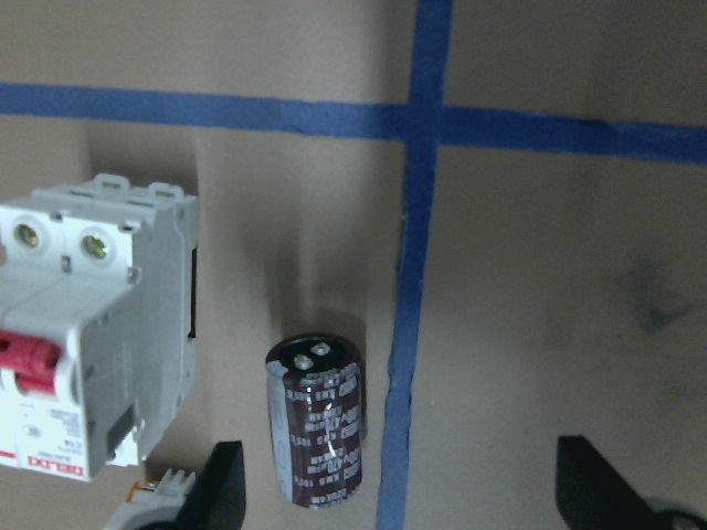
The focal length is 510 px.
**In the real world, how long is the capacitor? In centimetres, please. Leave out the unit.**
5.7

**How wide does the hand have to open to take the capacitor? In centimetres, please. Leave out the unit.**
3.1

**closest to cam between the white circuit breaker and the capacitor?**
white circuit breaker

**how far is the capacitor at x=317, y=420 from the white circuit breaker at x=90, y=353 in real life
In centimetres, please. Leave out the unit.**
6.9

